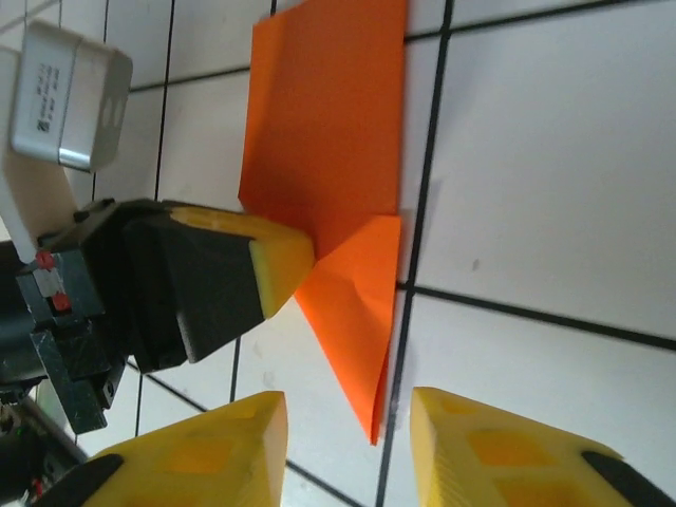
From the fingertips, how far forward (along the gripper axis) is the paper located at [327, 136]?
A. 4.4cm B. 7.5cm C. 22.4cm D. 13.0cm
D
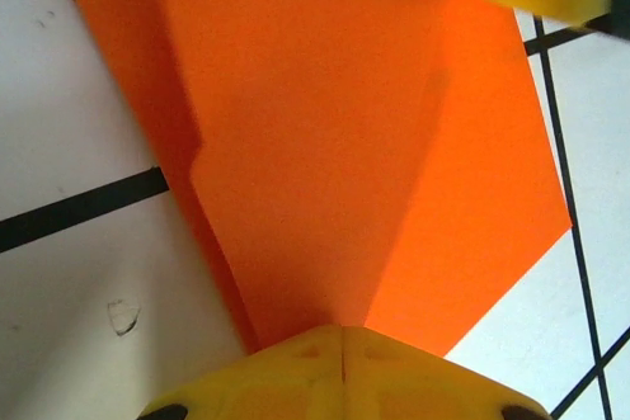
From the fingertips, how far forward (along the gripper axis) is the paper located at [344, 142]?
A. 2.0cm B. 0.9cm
A
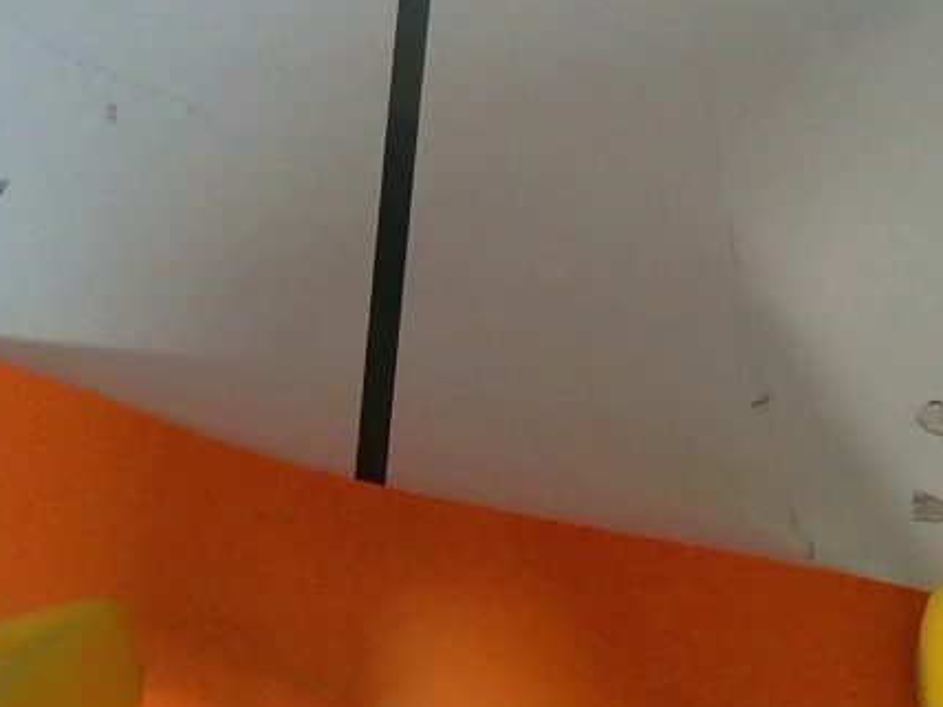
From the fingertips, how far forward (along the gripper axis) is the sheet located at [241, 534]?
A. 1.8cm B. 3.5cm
A
